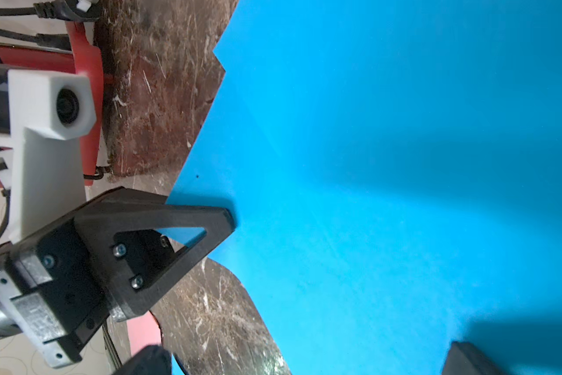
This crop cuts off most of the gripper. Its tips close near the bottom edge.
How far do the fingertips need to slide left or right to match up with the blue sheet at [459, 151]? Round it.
5 cm right

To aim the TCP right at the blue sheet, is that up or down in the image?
up

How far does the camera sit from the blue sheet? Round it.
9 cm

